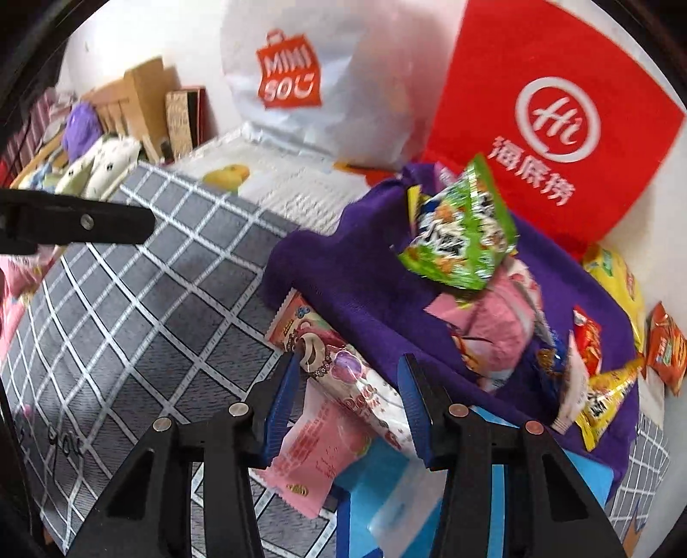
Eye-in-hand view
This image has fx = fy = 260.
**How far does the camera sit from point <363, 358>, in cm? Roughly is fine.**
It's roughly 15 cm from the lens.

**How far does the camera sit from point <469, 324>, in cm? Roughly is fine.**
It's roughly 14 cm from the lens.

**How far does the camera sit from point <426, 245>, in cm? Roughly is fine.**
It's roughly 14 cm from the lens.

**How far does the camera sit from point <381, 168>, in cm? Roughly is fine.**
It's roughly 29 cm from the lens.

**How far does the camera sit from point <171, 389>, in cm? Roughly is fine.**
It's roughly 14 cm from the lens.

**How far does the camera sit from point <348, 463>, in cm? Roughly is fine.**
It's roughly 12 cm from the lens.

